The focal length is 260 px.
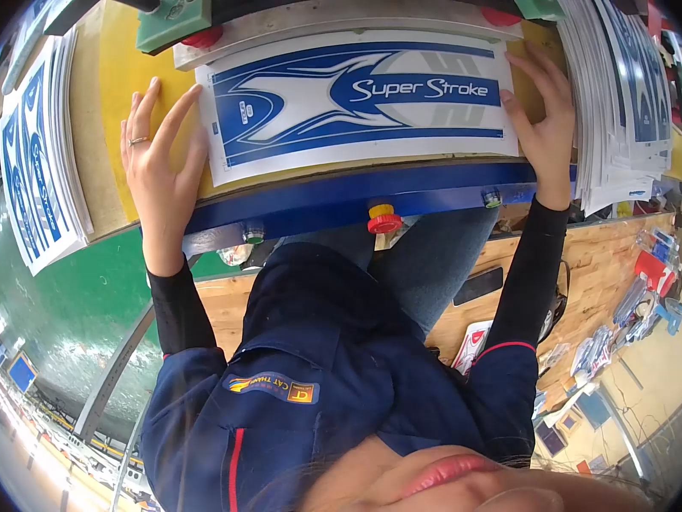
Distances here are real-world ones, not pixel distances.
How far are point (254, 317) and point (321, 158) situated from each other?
0.963ft

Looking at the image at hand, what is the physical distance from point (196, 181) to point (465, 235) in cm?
44.4

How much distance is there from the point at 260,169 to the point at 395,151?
12.1 cm

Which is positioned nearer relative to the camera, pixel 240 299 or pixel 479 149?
pixel 479 149

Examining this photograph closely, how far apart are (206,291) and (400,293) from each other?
0.450m

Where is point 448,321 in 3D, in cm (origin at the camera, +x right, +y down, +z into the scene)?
(31.3, 18.9, 70.3)

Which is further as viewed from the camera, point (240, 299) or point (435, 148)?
point (240, 299)

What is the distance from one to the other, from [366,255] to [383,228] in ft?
0.718

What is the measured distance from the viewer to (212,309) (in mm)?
613

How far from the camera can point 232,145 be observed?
0.205 metres

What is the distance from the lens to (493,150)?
21.9cm

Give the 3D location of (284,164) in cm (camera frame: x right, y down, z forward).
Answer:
(-5.0, -8.0, 21.6)

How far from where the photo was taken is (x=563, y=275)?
65.2 cm

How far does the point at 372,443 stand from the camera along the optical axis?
17.1cm

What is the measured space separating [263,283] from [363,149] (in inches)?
12.54

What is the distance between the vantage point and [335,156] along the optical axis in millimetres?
216

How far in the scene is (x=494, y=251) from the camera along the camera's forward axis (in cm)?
59.1

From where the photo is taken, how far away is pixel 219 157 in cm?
20.8

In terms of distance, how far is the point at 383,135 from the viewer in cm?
21.1

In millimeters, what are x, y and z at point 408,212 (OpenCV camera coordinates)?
(85, -56, 322)
